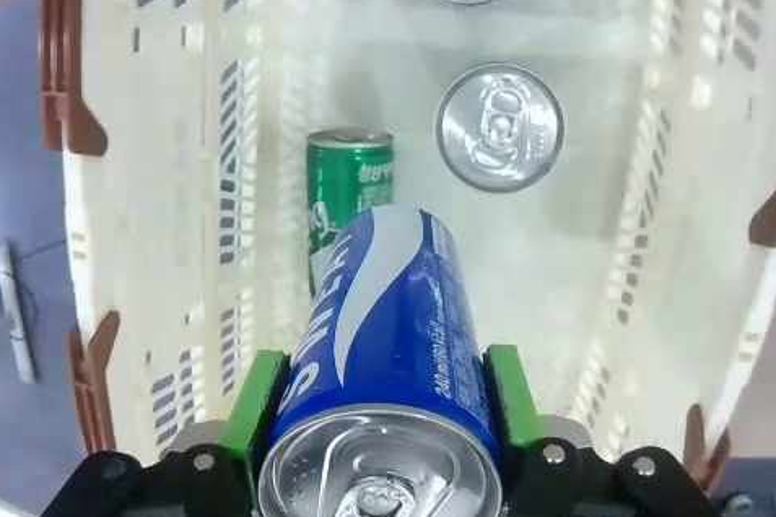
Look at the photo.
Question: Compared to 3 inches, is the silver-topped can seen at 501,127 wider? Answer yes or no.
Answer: no

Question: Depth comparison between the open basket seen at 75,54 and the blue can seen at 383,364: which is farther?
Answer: the open basket

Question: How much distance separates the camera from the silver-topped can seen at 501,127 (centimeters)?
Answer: about 22.0 centimeters

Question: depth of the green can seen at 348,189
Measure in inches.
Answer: about 12.8 inches

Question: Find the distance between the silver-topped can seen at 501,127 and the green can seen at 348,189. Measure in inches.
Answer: about 4.8 inches

